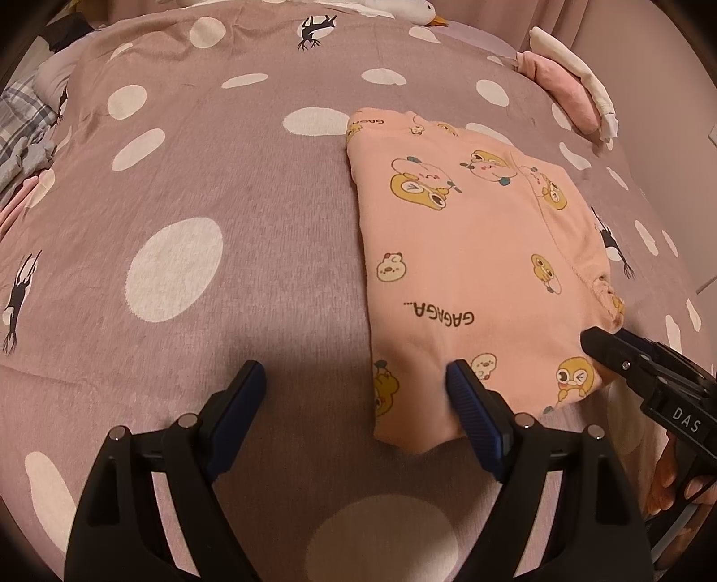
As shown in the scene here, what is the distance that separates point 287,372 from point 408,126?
0.634ft

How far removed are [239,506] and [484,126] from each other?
0.42 metres

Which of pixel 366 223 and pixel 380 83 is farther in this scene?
pixel 380 83

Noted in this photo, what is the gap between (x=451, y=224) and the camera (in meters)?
0.13

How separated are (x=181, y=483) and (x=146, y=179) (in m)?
0.23

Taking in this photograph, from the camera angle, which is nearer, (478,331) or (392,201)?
(478,331)

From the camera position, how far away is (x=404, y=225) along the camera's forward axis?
0.13 meters

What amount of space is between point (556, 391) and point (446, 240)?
0.317 ft

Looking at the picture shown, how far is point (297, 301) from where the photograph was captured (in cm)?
12.8

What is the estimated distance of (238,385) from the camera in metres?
0.09

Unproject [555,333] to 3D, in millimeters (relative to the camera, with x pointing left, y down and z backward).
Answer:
(-103, 22, -117)

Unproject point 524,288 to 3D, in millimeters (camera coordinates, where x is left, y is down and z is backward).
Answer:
(-85, -1, -123)

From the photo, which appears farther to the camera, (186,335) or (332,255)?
(332,255)

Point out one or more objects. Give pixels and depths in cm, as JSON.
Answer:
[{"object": "spotted blanket", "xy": [201, 178], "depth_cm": 16.7}, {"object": "peach garment", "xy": [471, 250], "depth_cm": 12.7}]

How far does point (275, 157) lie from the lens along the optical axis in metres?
0.19

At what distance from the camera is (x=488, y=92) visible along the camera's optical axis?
1.124 feet

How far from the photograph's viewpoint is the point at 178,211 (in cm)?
14.9

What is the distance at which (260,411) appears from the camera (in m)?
0.10
